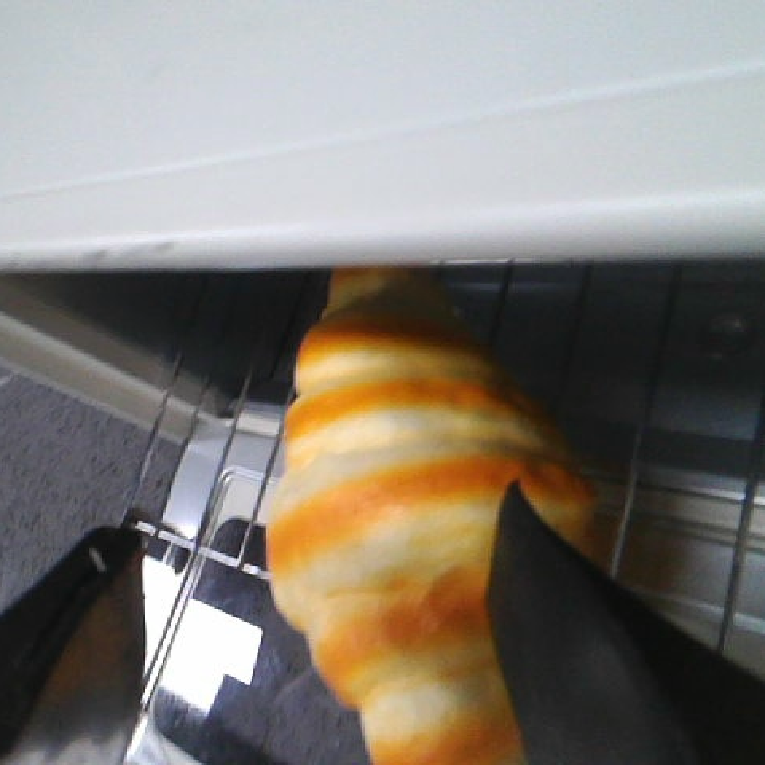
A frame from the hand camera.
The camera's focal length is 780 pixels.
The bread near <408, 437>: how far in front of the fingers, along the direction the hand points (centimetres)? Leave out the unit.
5.2
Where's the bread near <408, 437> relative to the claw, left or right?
right
